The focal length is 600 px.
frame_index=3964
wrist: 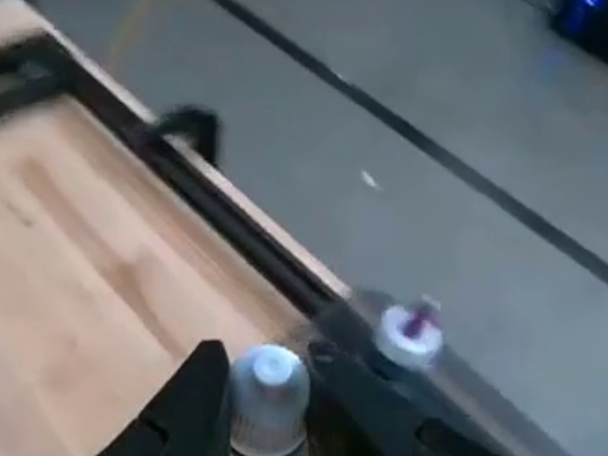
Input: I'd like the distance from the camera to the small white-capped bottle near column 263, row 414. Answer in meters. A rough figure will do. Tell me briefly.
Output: Somewhere near 0.1 metres.
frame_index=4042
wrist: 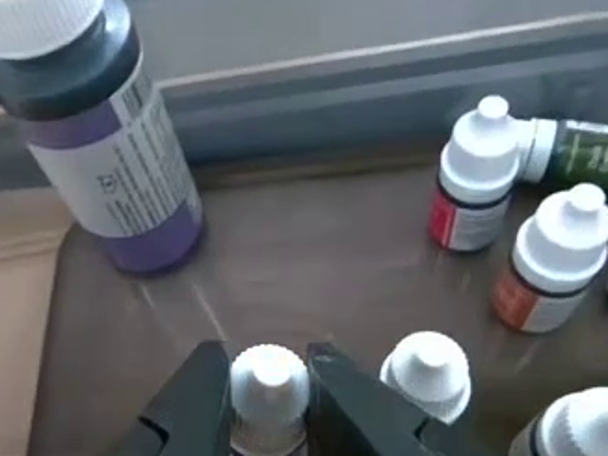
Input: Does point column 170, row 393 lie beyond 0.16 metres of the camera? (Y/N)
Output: N
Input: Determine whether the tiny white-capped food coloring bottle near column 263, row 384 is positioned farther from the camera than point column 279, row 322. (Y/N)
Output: N
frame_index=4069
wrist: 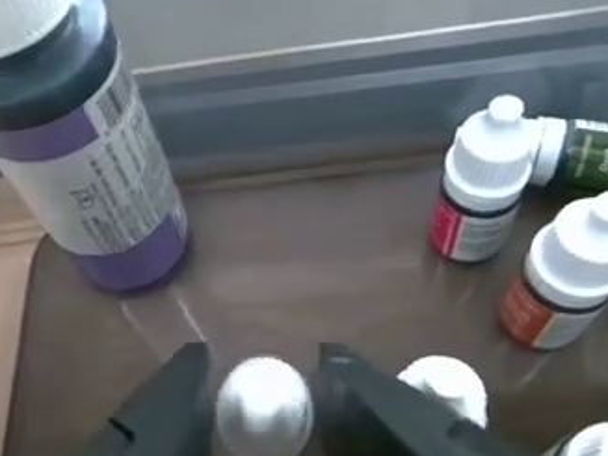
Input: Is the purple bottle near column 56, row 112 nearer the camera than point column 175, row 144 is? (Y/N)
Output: Y
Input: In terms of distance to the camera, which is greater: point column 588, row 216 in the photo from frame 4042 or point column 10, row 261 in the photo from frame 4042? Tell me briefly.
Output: point column 10, row 261 in the photo from frame 4042
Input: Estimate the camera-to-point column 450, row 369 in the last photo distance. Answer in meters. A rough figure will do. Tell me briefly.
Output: I'd say 0.1 metres.
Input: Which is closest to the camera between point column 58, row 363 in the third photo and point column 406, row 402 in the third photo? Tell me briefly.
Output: Point column 406, row 402 in the third photo, it seems.
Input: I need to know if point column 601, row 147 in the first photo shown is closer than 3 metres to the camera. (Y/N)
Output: Y
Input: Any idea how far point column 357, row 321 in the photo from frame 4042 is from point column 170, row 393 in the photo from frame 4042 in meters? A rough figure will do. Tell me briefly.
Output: My estimate is 0.1 metres.
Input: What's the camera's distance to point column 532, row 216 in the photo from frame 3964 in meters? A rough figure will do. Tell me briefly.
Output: I'd estimate 1.9 metres.
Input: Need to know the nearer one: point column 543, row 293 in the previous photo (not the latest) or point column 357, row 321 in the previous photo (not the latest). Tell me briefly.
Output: The closer one is point column 543, row 293 in the previous photo (not the latest).
